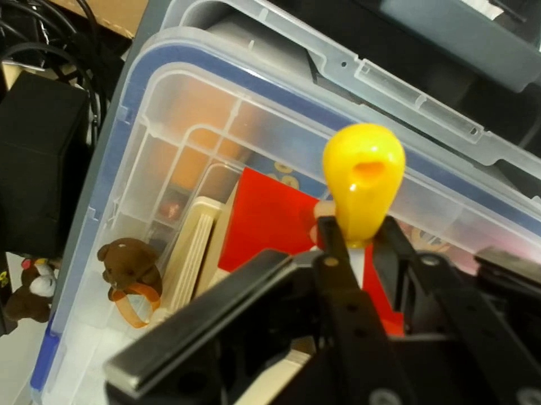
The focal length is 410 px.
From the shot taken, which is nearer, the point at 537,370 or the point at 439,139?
the point at 537,370

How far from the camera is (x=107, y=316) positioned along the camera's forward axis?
38.2 centimetres

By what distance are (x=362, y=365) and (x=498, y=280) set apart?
0.062 meters

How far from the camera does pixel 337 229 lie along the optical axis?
15.4 cm

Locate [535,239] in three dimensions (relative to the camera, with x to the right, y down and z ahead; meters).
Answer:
(0.196, 0.028, 0.298)

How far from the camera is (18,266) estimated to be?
496 millimetres

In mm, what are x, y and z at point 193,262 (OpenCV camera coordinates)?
(-46, 36, 249)

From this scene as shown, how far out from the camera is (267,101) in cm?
25.3

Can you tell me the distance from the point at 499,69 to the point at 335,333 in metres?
0.288

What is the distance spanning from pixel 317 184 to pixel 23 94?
0.875 feet

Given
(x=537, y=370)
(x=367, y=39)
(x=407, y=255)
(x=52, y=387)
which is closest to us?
(x=537, y=370)

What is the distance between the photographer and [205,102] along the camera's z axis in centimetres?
25.4

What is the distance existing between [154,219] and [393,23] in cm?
22.5

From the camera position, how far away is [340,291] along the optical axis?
103 millimetres

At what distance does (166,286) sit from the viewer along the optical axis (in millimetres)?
301

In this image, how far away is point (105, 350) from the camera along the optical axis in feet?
1.348

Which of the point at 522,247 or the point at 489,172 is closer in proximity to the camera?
the point at 522,247

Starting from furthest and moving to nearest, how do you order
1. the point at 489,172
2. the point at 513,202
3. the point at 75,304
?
the point at 75,304 > the point at 489,172 > the point at 513,202

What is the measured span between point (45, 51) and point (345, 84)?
25.2 cm

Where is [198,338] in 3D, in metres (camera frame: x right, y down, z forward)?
(-0.016, 0.030, 0.092)

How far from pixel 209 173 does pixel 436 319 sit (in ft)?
0.686

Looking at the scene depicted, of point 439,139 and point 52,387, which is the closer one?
point 439,139

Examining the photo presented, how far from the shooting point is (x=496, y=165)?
1.108 feet
